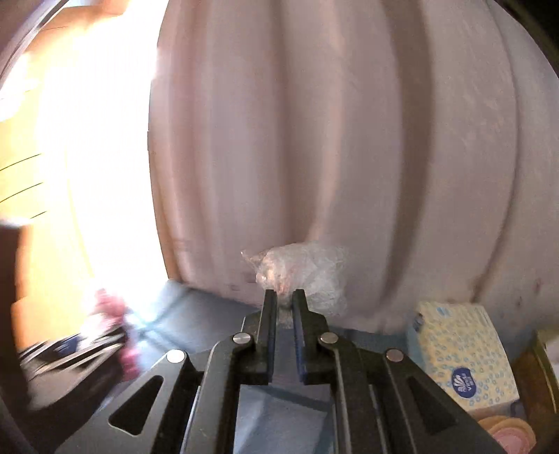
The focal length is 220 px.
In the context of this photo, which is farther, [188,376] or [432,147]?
[432,147]

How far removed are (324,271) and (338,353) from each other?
70mm

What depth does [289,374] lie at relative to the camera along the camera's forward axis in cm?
16.4

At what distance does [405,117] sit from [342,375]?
16.9 centimetres

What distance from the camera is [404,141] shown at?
13.3 cm

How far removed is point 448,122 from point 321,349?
0.18 meters

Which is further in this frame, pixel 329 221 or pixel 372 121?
pixel 329 221

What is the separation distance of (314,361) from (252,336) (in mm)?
25

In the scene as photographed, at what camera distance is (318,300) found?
12.5 cm

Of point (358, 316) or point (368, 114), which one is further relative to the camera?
point (358, 316)

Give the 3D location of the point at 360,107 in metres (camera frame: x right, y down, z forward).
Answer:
(0.061, -0.103, 0.136)

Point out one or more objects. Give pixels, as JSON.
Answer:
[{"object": "crumpled clear plastic bag", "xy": [304, 272]}]

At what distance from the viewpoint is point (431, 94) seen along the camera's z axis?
0.343ft

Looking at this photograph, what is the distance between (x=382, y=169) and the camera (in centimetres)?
15.4

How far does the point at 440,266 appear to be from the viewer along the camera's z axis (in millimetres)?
168

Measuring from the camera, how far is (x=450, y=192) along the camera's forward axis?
13.5cm

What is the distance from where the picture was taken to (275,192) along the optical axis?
7.77 inches

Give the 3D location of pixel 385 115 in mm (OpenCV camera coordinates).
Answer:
(80, -97, 133)
